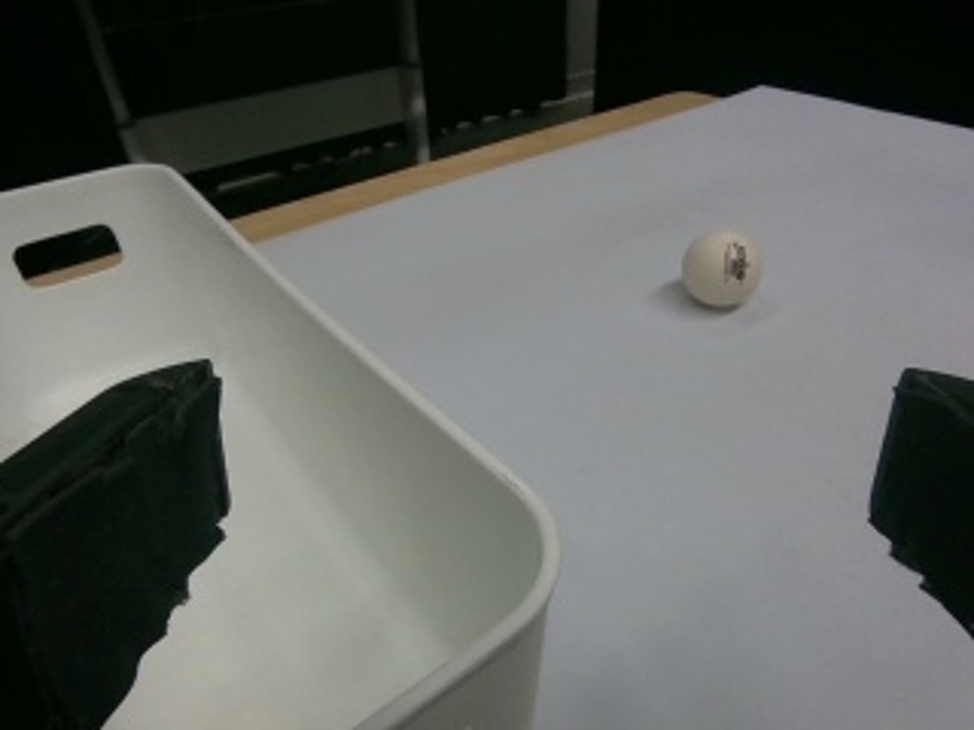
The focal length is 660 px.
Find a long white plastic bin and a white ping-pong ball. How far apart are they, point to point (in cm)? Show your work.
Long white plastic bin: pixel (360, 622), depth ≈ 21.1 cm
White ping-pong ball: pixel (722, 257), depth ≈ 32.8 cm
Gap in the image plane ≈ 20.8 cm
Depth gap = 32.8 - 21.1 = 11.7 cm
Distance = √(gap in the image plane² + depth gap²) = √(20.8² + 11.7²) = 23.9 cm
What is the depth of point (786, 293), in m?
0.362
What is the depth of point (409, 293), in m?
0.377
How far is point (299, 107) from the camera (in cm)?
176.1
